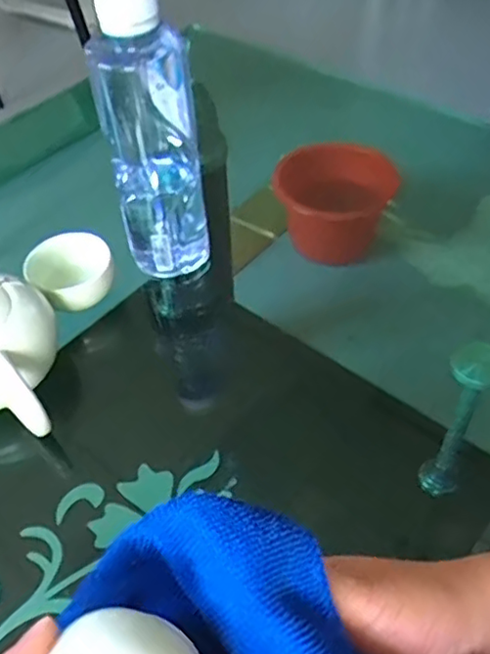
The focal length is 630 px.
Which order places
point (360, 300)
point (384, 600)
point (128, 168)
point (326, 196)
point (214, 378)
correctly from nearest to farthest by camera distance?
point (384, 600) → point (128, 168) → point (214, 378) → point (326, 196) → point (360, 300)

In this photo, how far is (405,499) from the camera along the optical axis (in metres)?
0.608

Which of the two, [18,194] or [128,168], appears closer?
[128,168]

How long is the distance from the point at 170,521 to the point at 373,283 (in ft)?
2.821

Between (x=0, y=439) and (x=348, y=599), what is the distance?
0.876ft

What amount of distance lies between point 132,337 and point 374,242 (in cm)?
50.5

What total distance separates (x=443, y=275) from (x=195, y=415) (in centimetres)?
65.9

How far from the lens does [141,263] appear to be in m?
0.442

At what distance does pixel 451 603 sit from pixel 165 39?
322 mm

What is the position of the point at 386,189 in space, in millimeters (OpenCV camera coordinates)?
(222, -216, 985)

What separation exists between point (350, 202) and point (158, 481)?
59.8 centimetres

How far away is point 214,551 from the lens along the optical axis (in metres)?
0.207

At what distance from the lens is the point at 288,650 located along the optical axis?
193 millimetres

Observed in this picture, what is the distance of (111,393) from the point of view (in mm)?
689

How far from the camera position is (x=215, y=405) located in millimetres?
657

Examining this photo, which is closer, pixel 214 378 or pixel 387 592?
pixel 387 592

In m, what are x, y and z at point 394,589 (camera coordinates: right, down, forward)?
(0.054, 0.094, 0.225)

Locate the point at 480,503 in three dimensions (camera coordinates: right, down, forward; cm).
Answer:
(22.0, 16.5, 58.6)

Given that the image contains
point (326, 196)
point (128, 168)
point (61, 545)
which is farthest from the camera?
point (326, 196)

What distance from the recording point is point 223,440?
0.677 m

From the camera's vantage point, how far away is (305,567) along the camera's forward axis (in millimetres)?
209

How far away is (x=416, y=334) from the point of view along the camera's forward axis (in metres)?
1.051

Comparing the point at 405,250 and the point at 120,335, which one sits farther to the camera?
the point at 405,250
